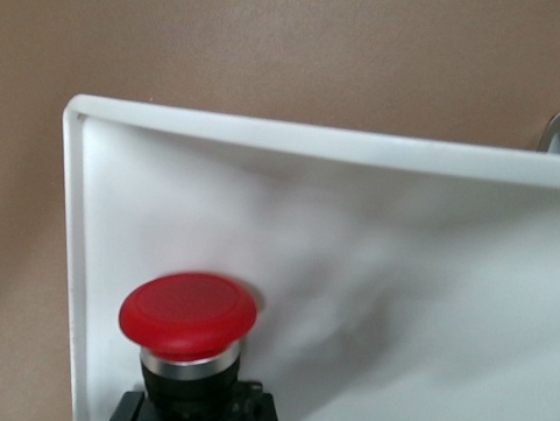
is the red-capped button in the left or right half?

Left.

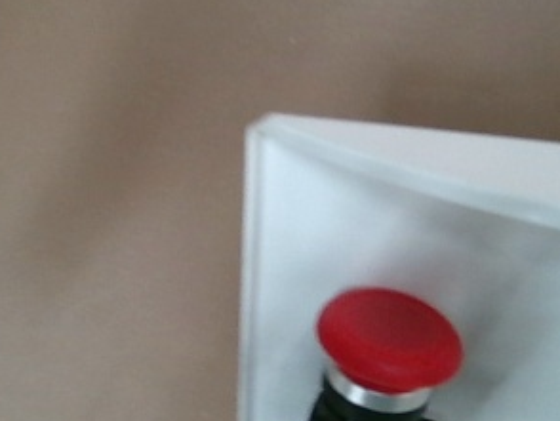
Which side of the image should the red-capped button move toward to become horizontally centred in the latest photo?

Left.

